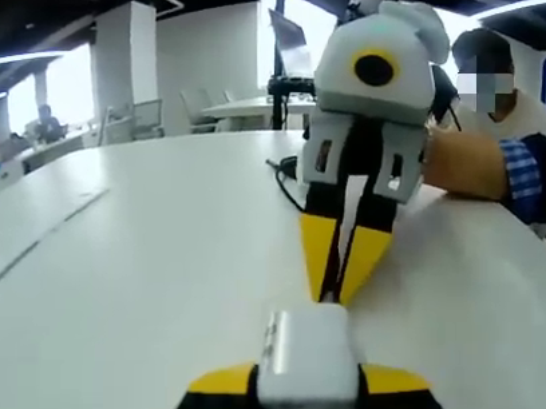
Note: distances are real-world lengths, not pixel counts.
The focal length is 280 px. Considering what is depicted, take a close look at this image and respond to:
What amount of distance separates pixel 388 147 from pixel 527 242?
0.658ft

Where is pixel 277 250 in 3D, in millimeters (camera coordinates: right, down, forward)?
(3, 35, 215)

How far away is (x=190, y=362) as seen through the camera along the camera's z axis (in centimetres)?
12.2

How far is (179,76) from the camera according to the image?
15.219ft

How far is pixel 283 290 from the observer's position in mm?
172

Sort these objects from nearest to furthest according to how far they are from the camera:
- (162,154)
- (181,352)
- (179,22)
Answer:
(181,352) < (162,154) < (179,22)

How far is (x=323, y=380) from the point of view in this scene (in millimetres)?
76

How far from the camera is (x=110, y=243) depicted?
23.7 centimetres

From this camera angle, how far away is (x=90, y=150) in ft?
2.769

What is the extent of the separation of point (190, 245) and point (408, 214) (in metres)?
0.211

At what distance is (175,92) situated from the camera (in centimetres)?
474.4

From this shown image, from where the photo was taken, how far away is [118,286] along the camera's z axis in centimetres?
18.0

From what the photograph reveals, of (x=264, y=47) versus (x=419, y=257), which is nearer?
(x=419, y=257)

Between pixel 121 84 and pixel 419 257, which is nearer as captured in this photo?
pixel 419 257

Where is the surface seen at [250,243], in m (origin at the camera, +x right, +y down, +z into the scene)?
(-0.018, 0.032, 0.227)

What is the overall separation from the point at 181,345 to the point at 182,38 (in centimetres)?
559.6

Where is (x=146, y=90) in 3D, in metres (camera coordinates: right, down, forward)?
(-2.049, -1.863, 3.954)

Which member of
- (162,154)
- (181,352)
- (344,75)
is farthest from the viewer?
(162,154)

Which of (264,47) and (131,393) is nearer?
(131,393)

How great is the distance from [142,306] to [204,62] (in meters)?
5.241

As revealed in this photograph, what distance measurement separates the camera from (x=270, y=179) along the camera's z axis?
1.231 feet

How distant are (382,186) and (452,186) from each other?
211 mm

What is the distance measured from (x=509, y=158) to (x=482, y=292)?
23.9 centimetres
